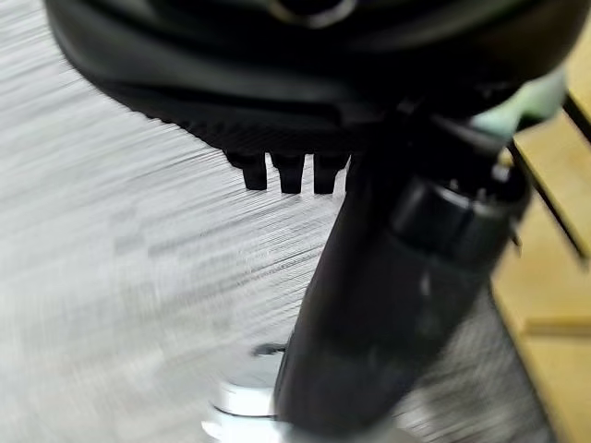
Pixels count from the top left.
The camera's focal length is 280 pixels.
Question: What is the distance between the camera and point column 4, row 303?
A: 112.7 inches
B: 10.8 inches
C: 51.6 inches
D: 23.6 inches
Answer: D

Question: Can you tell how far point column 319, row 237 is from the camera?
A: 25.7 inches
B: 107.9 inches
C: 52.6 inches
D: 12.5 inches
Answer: A

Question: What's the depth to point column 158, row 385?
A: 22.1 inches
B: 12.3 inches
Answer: A

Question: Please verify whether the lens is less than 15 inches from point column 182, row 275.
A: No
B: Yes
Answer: A

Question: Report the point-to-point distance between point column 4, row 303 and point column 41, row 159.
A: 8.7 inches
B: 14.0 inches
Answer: B

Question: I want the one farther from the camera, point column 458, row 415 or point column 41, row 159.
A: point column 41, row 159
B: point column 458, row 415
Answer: A

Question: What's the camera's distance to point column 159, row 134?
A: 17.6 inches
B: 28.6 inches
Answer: B

